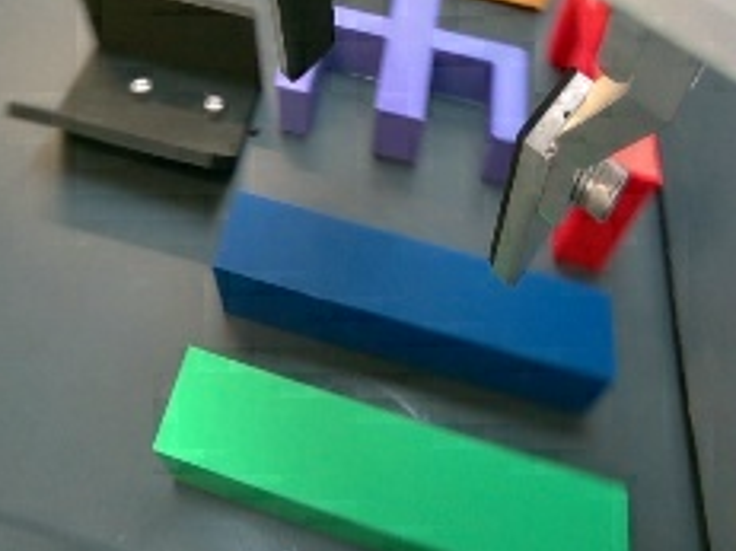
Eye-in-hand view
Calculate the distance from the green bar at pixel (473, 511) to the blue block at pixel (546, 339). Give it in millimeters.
Roughly 73 millimeters.
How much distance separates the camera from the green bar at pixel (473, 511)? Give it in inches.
That's 8.1 inches.
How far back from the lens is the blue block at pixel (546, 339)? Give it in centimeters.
The camera is 24.0 centimeters from the blue block at pixel (546, 339).
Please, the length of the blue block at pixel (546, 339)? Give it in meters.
I'd say 0.196 meters.
